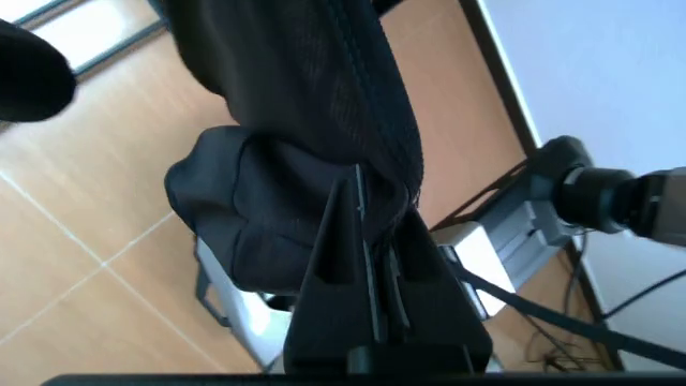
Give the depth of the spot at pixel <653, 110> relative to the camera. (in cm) The camera is 109.0 centimeters from the spot at pixel <653, 110>.
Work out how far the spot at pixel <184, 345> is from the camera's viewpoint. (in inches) Maybe 45.5 inches.
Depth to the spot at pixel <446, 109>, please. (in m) Its depth is about 1.428 meters.
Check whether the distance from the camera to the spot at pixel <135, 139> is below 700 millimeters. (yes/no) no
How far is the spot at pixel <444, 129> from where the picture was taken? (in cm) Approximately 143.8 centimeters.
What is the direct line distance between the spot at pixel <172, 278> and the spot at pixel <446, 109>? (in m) Just about 1.197 meters.
